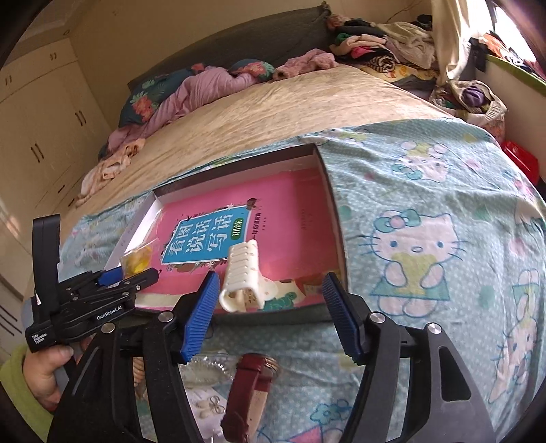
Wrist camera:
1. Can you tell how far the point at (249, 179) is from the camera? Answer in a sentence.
The range from the camera to the point at (249, 179) is 12.5in.
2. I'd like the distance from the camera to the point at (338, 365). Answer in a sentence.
Looking through the camera, the point at (338, 365) is about 4.7in away.
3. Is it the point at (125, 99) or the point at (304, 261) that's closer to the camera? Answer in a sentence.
Weighing the point at (125, 99) against the point at (304, 261) for camera distance, the nearer is the point at (304, 261).
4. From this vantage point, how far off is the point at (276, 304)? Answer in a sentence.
The camera depth at the point at (276, 304) is 6.6in.
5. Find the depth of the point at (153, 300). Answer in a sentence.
The range from the camera to the point at (153, 300) is 8.1in.
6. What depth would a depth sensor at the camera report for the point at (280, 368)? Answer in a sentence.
Seen from the camera, the point at (280, 368) lies at a depth of 5.2in.
